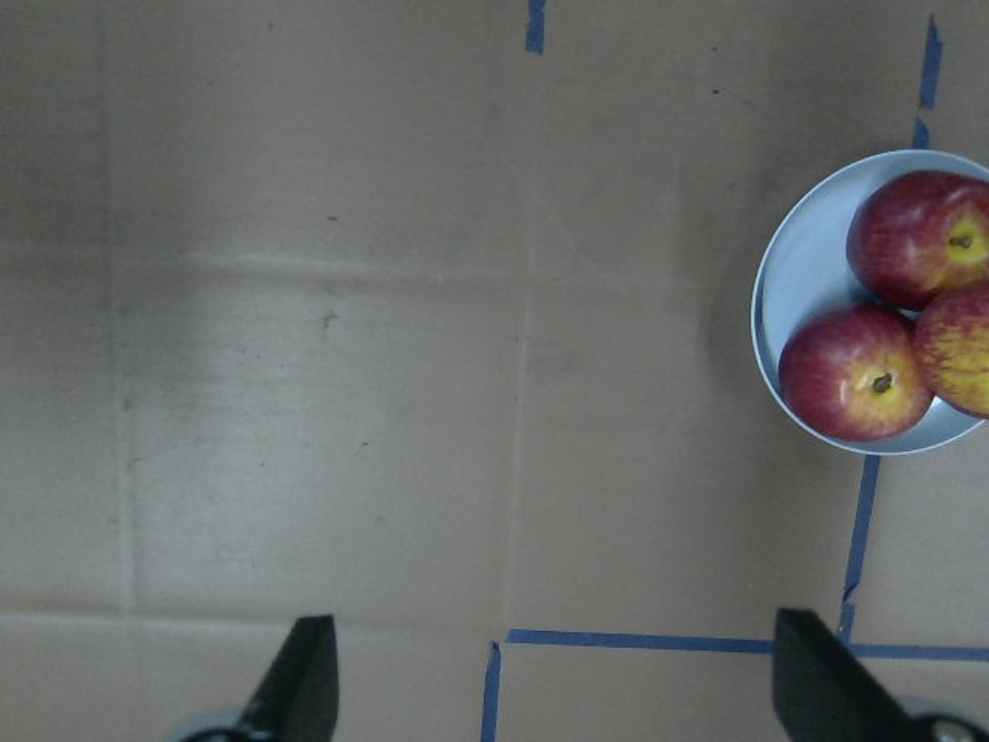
Q: Sideways adjustment for the apple near 850,370 in inches?
A: Right: 7.0 inches.
Q: Determine, in the wrist camera frame, whether the TCP must shift up or down to point straight at the apple near 850,370.
A: Up.
